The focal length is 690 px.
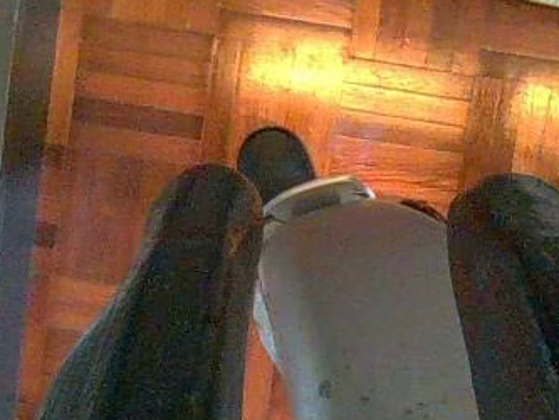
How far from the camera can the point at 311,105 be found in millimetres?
629

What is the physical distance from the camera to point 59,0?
0.60 meters

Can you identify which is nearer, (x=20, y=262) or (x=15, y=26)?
(x=15, y=26)

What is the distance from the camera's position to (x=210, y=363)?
0.07 metres

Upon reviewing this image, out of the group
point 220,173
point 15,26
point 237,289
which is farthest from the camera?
point 15,26

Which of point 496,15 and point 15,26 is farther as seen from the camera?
point 496,15

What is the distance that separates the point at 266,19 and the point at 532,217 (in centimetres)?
55.8

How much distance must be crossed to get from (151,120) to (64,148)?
0.08 m

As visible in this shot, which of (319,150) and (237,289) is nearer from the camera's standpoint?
(237,289)

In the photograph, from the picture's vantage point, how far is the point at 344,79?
24.61 inches

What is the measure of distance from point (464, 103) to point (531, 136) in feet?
0.24

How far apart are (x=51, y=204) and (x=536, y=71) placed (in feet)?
1.53

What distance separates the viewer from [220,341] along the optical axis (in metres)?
0.07

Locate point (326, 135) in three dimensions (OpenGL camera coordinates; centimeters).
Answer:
(4.4, 7.0, -63.4)

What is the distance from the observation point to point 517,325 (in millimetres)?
76

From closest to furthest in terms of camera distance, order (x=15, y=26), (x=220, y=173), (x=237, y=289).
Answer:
(x=237, y=289) < (x=220, y=173) < (x=15, y=26)

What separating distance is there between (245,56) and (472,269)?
548 millimetres

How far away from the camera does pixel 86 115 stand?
623mm

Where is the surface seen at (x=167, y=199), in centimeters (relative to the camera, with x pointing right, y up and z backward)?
(-1.5, 0.2, -9.6)

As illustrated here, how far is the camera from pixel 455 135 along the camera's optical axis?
2.087 feet

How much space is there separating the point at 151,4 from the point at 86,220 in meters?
0.21

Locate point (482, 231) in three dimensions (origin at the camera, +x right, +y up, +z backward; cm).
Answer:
(2.7, -0.3, -9.1)

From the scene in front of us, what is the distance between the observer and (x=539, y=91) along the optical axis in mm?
628
